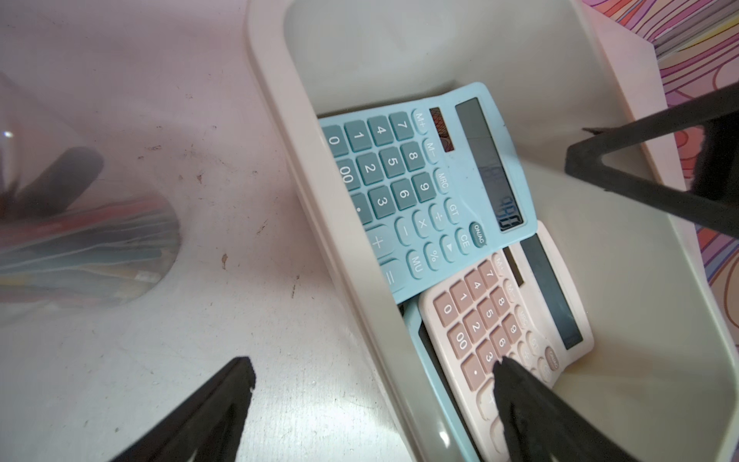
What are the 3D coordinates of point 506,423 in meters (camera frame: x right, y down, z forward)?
(0.046, 0.062, 0.087)

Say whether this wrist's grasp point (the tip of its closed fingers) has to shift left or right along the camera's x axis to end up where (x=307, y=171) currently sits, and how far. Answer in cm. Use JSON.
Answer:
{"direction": "left", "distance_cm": 2.1}

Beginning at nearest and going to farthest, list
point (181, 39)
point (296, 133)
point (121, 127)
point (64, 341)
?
point (296, 133) < point (64, 341) < point (121, 127) < point (181, 39)

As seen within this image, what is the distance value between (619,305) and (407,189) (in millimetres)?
184

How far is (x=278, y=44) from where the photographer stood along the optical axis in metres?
0.093

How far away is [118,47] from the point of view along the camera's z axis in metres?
0.194

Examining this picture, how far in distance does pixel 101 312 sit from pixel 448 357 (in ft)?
0.737

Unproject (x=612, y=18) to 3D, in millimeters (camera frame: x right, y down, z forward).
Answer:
(511, -413, 544)

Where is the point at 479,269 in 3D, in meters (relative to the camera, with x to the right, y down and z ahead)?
(0.080, 0.029, 0.189)

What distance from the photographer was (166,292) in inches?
7.10

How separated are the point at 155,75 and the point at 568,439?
0.982 ft

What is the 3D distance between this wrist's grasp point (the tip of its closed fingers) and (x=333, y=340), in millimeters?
130

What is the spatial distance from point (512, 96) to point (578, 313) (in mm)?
174

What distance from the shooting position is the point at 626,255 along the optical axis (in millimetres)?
184

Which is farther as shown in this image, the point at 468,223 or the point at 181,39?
the point at 181,39

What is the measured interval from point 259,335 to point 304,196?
0.151m

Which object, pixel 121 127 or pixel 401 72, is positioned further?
pixel 121 127

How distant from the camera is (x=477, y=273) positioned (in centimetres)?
18.8

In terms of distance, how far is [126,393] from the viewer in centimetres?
16.4

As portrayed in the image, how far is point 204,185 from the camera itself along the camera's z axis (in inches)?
7.87

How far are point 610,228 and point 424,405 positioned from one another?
196 millimetres

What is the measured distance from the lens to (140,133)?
0.190 metres

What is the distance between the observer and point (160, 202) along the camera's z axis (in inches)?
7.05

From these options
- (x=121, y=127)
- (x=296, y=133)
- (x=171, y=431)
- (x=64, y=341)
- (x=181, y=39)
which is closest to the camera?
(x=171, y=431)

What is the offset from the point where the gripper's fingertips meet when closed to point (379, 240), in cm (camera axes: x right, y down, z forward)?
(0.6, -4.2, 6.5)

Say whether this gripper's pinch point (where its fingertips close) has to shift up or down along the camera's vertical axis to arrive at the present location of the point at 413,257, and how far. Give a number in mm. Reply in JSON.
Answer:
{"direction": "up", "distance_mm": 32}
